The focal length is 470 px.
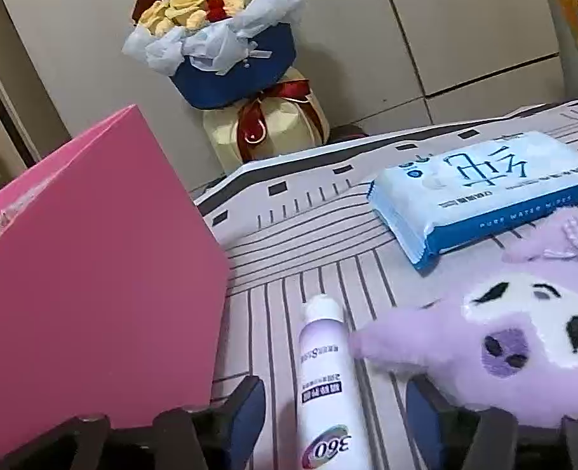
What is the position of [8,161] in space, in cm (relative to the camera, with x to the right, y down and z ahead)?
(-69.7, -19.4, 102.0)

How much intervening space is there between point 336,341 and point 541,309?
82 mm

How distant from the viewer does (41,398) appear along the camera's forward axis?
0.100 meters

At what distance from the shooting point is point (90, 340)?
0.425 ft

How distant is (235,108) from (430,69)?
430 mm

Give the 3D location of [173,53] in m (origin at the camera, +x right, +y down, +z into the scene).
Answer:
(-0.160, -0.248, 0.603)

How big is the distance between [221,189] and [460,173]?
0.826 feet

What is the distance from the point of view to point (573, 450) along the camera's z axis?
0.070 metres

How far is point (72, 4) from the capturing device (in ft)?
2.592

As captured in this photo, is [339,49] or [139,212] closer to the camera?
[139,212]

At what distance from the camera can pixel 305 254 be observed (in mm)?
274

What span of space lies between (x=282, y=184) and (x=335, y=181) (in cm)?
5.1

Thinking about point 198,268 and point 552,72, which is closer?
point 198,268

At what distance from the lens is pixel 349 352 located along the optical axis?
179 mm

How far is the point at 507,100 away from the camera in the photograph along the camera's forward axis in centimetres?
92.9

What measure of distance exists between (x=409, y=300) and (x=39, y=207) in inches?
5.86

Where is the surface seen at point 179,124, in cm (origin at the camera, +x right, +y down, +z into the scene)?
(-22.1, -22.3, 92.2)

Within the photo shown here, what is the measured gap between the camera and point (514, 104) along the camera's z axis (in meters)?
0.933

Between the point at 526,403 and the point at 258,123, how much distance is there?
0.655 metres

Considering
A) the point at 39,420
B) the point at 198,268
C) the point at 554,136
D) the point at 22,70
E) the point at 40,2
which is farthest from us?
the point at 22,70

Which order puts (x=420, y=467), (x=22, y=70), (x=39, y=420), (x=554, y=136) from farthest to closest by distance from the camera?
1. (x=22, y=70)
2. (x=554, y=136)
3. (x=420, y=467)
4. (x=39, y=420)

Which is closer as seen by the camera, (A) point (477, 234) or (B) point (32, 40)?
(A) point (477, 234)

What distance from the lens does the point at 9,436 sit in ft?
0.278
